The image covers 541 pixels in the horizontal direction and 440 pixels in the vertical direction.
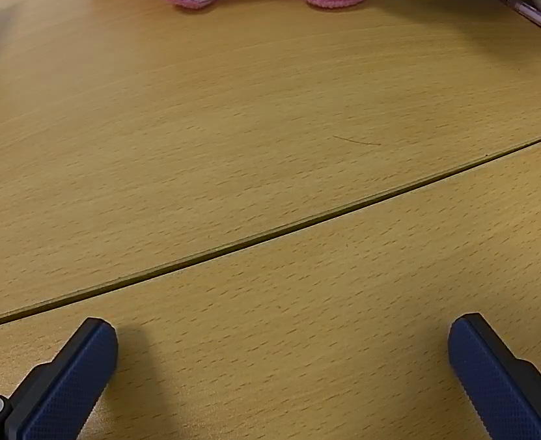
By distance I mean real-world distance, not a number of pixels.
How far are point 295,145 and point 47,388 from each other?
0.117 metres

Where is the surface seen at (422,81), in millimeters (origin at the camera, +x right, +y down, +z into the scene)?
(73, -66, 173)

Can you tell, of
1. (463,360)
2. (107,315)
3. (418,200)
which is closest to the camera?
(463,360)

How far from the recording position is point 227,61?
18.5 centimetres

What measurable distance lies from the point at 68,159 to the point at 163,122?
0.044 meters

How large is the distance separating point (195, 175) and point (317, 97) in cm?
6.4

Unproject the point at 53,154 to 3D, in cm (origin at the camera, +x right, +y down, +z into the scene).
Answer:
(-9.4, -2.7, 15.3)

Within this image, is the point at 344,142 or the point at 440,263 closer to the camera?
the point at 440,263

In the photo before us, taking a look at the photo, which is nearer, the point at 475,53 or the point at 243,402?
the point at 243,402

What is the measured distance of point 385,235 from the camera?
0.126 metres

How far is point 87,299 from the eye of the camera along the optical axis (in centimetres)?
11.6

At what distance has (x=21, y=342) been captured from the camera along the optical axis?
10.7cm

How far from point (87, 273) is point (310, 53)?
0.470ft

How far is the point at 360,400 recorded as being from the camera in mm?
97

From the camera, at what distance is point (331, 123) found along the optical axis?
15.7 centimetres

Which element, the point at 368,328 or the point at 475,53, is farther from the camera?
the point at 475,53

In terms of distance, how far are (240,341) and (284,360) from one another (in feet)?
0.044

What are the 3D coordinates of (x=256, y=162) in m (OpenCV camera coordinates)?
(-0.005, -0.021, 0.145)

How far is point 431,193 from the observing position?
0.135 meters

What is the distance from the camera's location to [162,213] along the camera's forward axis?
13.4 centimetres

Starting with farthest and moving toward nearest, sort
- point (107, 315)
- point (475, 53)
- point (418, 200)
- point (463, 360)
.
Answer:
1. point (475, 53)
2. point (418, 200)
3. point (107, 315)
4. point (463, 360)

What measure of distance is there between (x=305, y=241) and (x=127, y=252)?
58 millimetres

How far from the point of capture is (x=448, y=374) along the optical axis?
0.327ft
